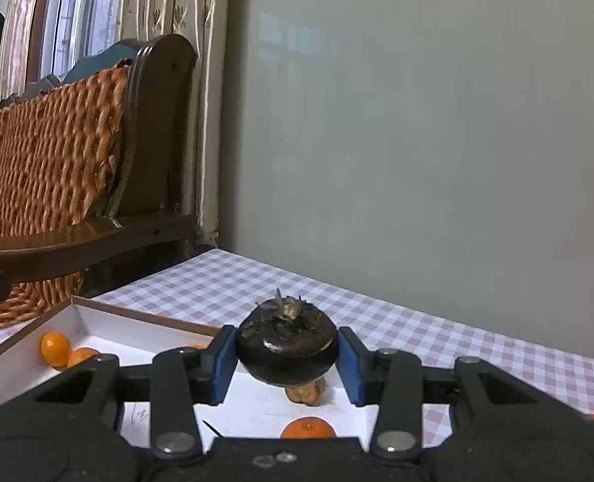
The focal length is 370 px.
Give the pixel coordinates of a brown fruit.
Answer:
(307,391)

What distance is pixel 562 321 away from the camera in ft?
1.351

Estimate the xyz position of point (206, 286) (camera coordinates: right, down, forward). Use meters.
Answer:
(-0.128, 0.065, 0.520)

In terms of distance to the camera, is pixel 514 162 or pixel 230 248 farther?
pixel 230 248

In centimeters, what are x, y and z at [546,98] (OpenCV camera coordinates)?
(32.0, -18.2, 37.4)

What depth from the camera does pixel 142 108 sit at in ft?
1.827

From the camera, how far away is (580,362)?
1.164 feet

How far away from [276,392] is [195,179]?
463 mm

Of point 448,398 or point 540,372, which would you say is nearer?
point 448,398

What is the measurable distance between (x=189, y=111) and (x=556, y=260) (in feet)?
2.092

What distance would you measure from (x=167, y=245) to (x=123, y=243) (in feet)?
0.367

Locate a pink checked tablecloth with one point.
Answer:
(473, 348)

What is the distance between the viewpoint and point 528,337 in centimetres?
44.4

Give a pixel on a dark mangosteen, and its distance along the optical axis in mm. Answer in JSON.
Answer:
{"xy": [287, 348], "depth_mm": 124}

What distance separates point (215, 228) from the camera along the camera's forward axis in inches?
27.18

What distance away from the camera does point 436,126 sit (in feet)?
1.538

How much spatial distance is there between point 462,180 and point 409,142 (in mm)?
93

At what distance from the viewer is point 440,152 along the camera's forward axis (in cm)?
47.4

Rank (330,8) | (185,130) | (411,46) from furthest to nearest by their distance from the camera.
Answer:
(185,130) → (330,8) → (411,46)

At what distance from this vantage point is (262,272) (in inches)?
22.93
